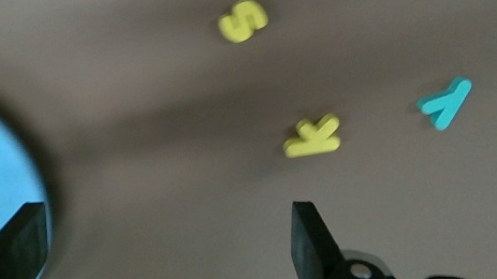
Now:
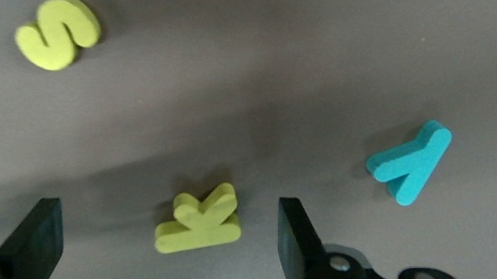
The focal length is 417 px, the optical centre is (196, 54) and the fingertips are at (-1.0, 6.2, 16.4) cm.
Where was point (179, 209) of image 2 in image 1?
[301, 129]
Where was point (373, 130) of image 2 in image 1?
[422, 81]
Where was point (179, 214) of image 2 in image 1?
[301, 131]
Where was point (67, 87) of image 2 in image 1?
[244, 53]
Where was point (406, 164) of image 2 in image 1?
[442, 102]
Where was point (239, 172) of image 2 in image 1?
[339, 106]
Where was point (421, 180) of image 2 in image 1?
[451, 113]
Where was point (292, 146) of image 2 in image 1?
[372, 90]
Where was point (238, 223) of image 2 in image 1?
[338, 138]
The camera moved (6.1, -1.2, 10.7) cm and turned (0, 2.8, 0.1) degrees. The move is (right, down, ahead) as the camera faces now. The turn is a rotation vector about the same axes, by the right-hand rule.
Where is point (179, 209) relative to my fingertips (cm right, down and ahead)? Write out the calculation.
Same point in image 1: (301, 129)
Lens distortion: small
Without the rotation = (301, 129) rotated by (0, -2.8, -0.1) degrees = (280, 128)
Parallax in x = 280 − 179 = 101 px
Pixels from centre = 280 − 196 = 84 px
Depth = (focal length × move right − pixels from centre × move ahead) ÷ parallax = (417 × 6.1 − 84 × 10.7) ÷ 101 = (2543.7 − 898.8) ÷ 101 = 1644.9 ÷ 101 = 16.3 cm
Right of the camera = (x − centre x) × depth ÷ focal length = (179 − 196) × 16.3 ÷ 417 = -0.7 cm
Down from the camera = (y − centre y) × depth ÷ focal length = (209 − 54) × 16.3 ÷ 417 = 6.1 cm
From the fingertips = (right, down, depth) − fingertips = (-0.7, 6.1, 16.3) − (-1.0, 6.2, 16.4) = (0.3, -0.1, -0.1) cm
Would closing now pinch that exact spot? yes
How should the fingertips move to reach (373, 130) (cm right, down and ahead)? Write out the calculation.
Same point in image 1: (422, 81)
Lens distortion: small
Without the rotation = (422, 81) rotated by (0, -2.8, -0.1) degrees = (396, 80)
Parallax in y = 80 − 130 = -50 px
Pixels from centre = 80 − 54 = 26 px
Depth = (focal length × move down − pixels from centre × move ahead) ÷ parallax = (417 × (-1.2) − 26 × 10.7) ÷ (-50) = (-500.4 − 278.2) ÷ (-50) = -778.6 ÷ (-50) = 15.6 cm
Right of the camera = (x − centre x) × depth ÷ focal length = (373 − 196) × 15.6 ÷ 417 = 6.6 cm
Down from the camera = (y − centre y) × depth ÷ focal length = (130 − 54) × 15.6 ÷ 417 = 2.8 cm
From the fingertips = (right, down, depth) − fingertips = (6.6, 2.8, 15.6) − (-1.0, 6.2, 16.4) = (7.6, -3.4, -0.8) cm
Would closing now pinch that exact spot? no
